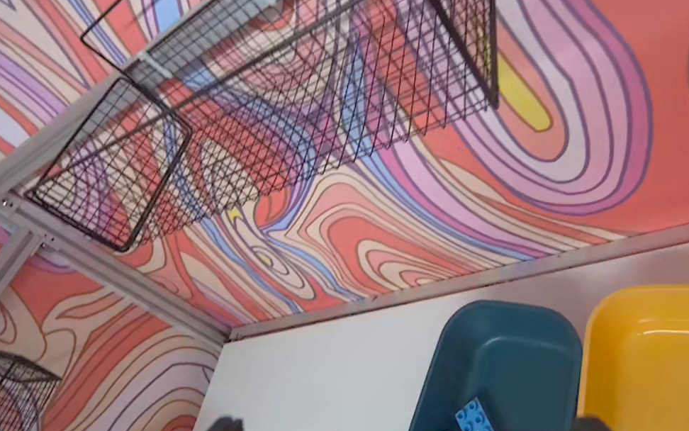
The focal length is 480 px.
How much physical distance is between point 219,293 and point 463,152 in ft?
1.847

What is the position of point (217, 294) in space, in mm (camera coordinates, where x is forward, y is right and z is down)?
(923, -227, 131)

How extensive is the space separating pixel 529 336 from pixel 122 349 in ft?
2.272

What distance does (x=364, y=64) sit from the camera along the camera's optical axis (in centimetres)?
47.4

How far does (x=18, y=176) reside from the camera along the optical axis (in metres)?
0.701

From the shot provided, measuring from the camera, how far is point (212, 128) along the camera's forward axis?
594 millimetres

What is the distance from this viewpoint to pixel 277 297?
87.6 cm

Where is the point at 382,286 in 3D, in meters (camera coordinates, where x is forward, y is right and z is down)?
(0.772, 0.064, 0.105)

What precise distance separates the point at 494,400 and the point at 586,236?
21.7 cm

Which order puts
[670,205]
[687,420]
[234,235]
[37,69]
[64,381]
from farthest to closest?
[64,381] > [234,235] > [37,69] > [670,205] > [687,420]

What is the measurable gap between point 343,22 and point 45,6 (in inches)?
12.51

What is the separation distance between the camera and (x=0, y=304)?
781mm

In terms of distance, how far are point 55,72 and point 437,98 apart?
0.444m

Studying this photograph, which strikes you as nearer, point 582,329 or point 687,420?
point 687,420

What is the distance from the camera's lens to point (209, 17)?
0.417m

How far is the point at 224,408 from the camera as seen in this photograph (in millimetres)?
866

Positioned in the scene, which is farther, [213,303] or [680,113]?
[213,303]

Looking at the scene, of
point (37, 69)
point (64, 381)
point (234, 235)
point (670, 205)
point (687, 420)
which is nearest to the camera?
point (687, 420)

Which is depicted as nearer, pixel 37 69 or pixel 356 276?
pixel 37 69

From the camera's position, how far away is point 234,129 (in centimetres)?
58.8

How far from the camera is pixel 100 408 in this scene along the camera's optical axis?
85.1 cm

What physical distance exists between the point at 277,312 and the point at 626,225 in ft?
2.013

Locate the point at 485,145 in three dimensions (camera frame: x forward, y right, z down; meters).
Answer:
(0.510, 0.158, -0.073)
